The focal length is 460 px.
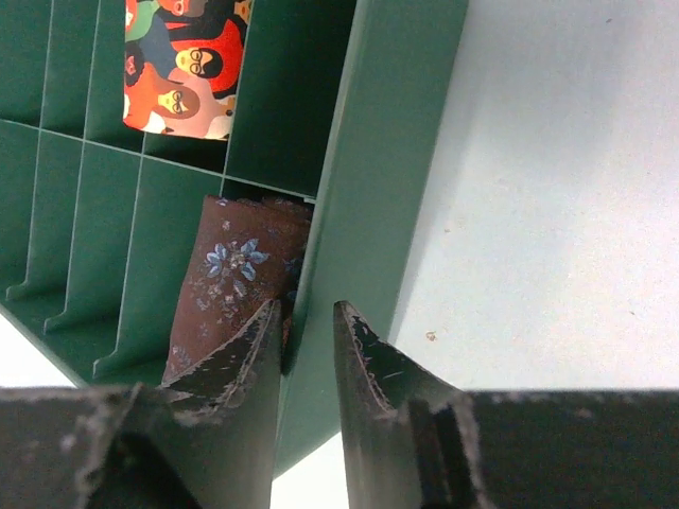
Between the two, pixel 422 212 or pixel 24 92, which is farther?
pixel 24 92

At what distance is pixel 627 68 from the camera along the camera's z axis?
15.7cm

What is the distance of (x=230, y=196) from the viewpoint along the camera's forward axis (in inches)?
6.98

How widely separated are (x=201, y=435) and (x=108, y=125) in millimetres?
240

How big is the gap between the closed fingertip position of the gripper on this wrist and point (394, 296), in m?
0.07

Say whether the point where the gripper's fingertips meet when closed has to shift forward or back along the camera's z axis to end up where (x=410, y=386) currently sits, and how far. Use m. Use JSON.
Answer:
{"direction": "back", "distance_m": 0.068}

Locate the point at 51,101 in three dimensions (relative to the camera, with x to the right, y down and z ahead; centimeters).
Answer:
(-17.8, -9.5, 26.8)

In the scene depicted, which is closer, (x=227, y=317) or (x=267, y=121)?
(x=227, y=317)

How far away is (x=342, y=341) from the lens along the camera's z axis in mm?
129

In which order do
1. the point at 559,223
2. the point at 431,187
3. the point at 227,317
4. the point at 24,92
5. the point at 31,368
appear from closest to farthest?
the point at 227,317, the point at 559,223, the point at 431,187, the point at 24,92, the point at 31,368

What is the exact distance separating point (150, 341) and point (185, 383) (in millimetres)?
171

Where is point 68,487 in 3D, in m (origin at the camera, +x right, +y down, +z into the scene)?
(-0.019, 0.016, 0.030)

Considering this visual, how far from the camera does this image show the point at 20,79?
29.3 cm

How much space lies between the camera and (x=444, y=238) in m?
0.20

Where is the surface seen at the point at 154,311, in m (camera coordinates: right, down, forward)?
(-0.097, 0.030, 0.234)

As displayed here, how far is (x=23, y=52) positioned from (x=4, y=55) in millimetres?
12

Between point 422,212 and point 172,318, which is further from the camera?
point 172,318

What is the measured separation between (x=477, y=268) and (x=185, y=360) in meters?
0.12

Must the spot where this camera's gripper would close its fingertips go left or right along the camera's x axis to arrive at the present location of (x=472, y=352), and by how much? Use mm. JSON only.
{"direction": "right", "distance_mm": 65}

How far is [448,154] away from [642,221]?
0.07 meters

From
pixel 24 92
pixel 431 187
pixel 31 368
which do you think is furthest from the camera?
pixel 31 368

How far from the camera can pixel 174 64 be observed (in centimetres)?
16.6

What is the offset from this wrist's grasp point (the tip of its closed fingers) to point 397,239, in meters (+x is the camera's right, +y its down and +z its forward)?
(0.034, -0.024, 0.040)

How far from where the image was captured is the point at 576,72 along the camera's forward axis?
166 millimetres

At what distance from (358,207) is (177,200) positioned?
11.7 centimetres

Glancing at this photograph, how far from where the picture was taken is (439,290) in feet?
0.65

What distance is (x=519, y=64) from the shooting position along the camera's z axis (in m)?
0.18
